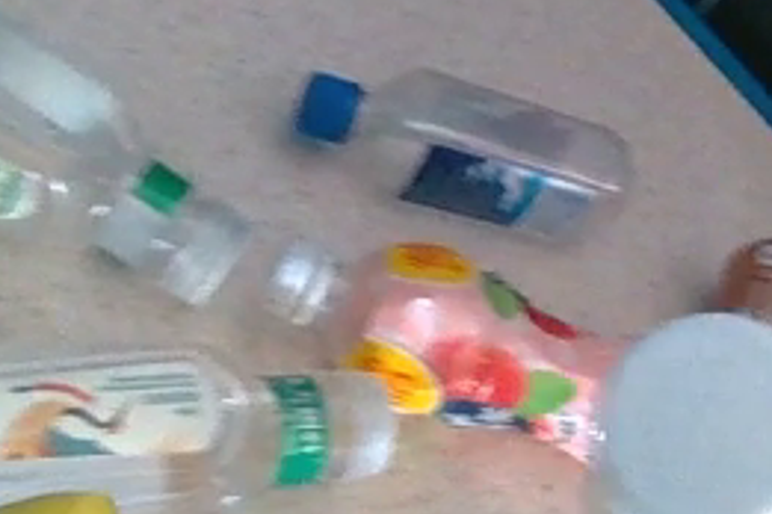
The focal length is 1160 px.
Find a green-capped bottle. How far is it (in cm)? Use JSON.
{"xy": [149, 423], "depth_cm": 36.6}
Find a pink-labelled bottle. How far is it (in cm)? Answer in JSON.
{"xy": [474, 358], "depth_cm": 45.2}
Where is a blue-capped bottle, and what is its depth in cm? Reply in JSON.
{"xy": [474, 146], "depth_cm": 53.4}
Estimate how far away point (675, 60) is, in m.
0.76
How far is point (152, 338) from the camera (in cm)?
44.8
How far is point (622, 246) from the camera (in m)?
0.62
